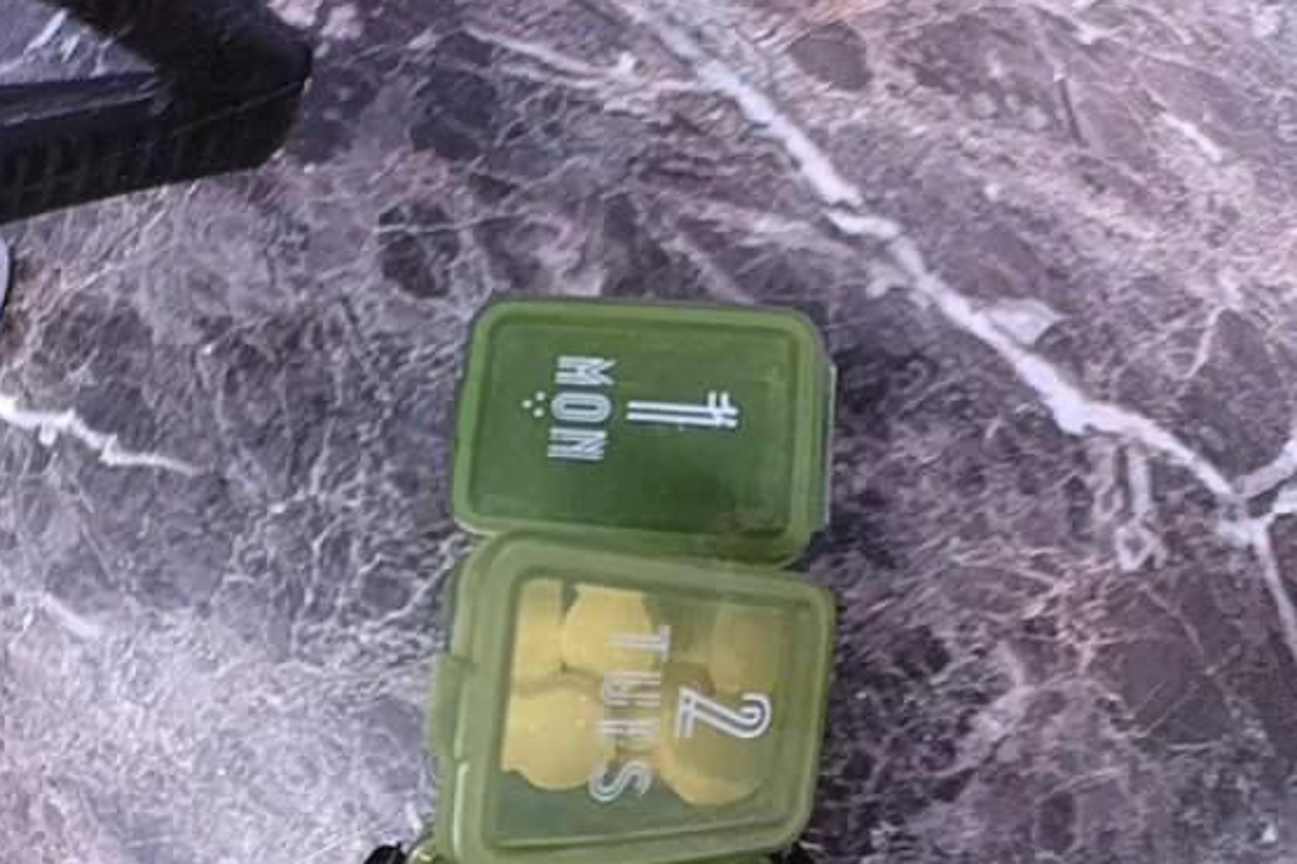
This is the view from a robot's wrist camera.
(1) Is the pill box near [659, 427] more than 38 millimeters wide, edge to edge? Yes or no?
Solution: no
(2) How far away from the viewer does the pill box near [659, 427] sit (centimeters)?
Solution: 8.4 centimeters
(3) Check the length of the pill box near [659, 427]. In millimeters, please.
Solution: 40 millimeters
